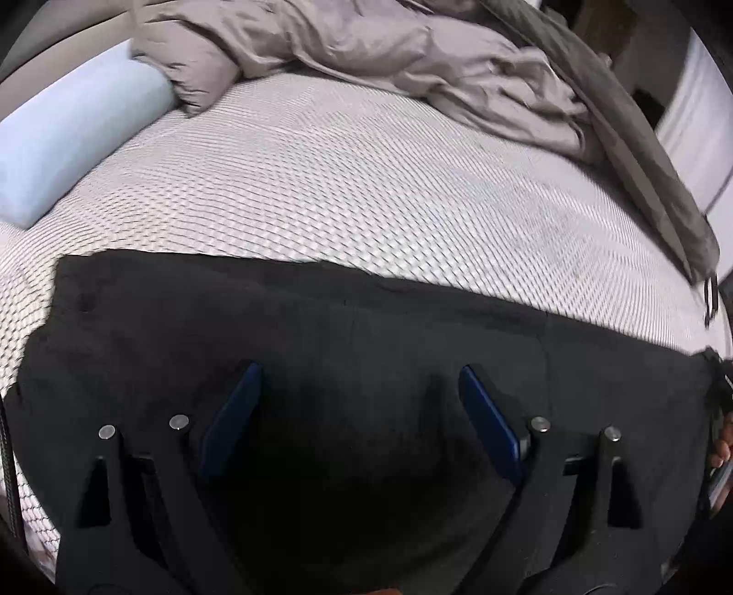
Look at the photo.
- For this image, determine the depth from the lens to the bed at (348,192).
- about 28.5 centimeters
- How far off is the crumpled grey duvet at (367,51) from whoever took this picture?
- about 41.5 centimeters
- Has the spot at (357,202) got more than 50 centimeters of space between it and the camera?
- no
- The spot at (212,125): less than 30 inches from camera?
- yes
